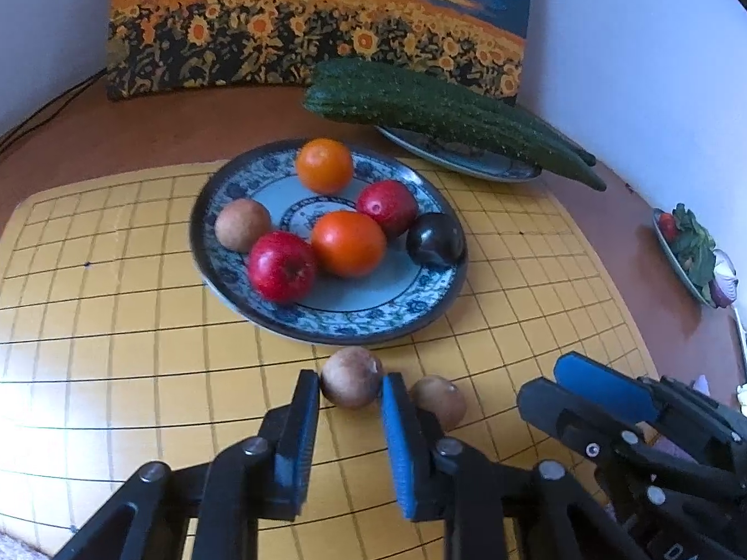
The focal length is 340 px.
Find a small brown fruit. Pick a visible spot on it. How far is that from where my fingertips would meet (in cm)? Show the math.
Where the fingertips would meet: at (345, 381), depth ≈ 13.1 cm
Small brown fruit: at (245, 219), depth ≈ 15.1 cm
Ahead = object depth - fingertip depth = 15.1 - 13.1 = 2.0 cm
Right of the fingertips ≈ -4.7 cm
Down from the fingertips ≈ -6.9 cm
Straight-line distance = sqrt(ahead^2 + right^2 + down^2) = sqrt(2.0^2 + (-4.7)^2 + (-6.9)^2) = 8.6 cm
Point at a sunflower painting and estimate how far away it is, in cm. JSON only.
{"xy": [273, 24], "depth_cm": 25.5}
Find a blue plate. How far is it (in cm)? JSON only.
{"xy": [402, 296], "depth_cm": 16.6}
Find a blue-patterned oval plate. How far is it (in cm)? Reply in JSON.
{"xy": [476, 159], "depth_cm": 26.4}
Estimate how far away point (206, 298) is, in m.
0.152
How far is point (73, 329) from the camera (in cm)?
12.7
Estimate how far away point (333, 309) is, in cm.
15.6
